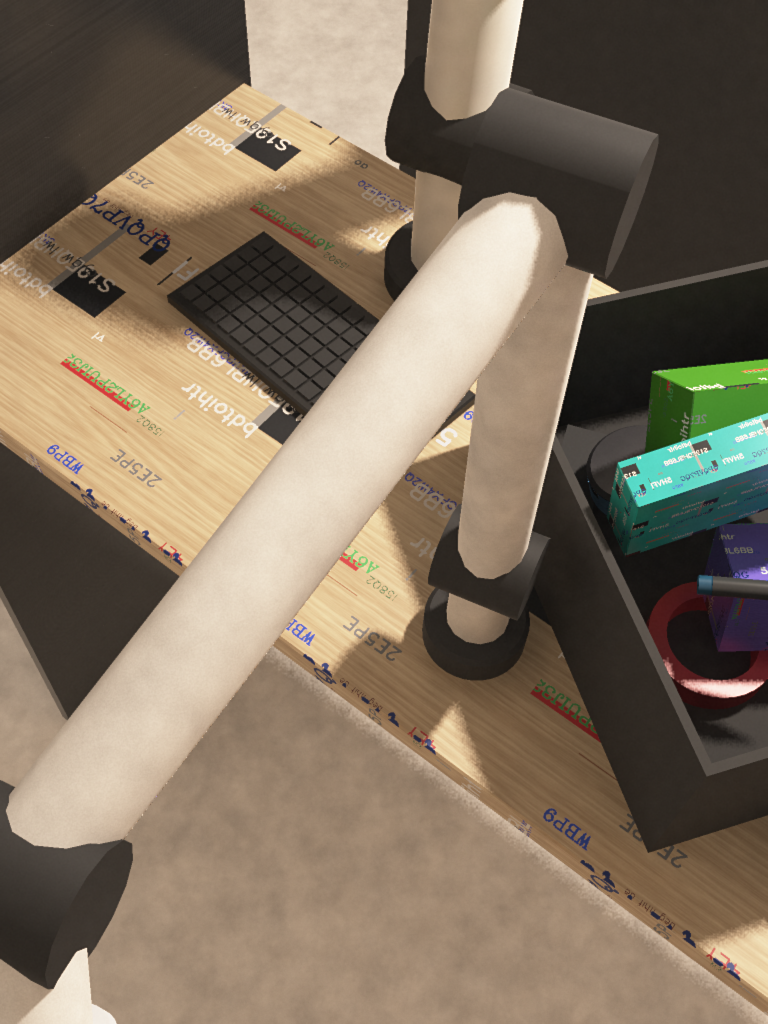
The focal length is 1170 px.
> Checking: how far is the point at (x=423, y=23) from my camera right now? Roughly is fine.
159 cm
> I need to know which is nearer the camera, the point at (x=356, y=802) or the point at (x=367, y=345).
the point at (x=367, y=345)
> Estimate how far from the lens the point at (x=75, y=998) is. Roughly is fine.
50 cm
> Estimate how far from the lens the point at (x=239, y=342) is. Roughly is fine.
113 cm
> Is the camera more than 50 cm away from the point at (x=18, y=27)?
yep
